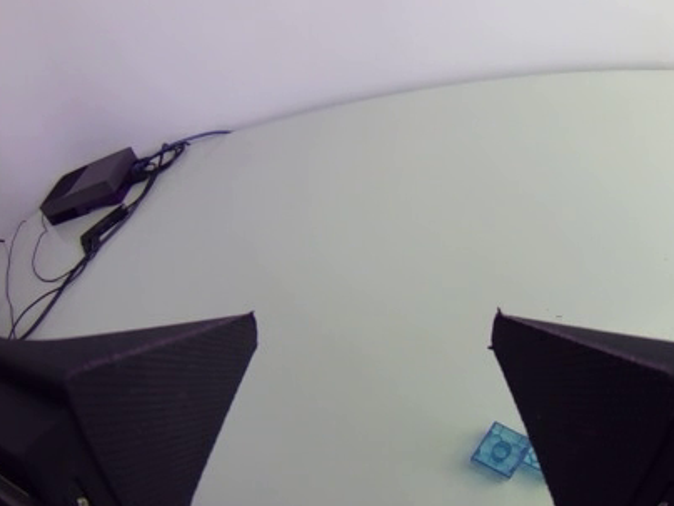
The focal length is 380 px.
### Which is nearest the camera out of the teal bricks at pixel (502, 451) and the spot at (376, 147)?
teal bricks at pixel (502, 451)

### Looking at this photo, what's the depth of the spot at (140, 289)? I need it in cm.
44.4

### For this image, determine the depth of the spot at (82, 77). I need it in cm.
58.8

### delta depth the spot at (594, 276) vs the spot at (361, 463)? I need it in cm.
4.2

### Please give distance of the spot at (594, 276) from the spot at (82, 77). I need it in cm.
90.3

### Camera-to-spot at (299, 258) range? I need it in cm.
41.1

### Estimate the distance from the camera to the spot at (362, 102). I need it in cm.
63.0

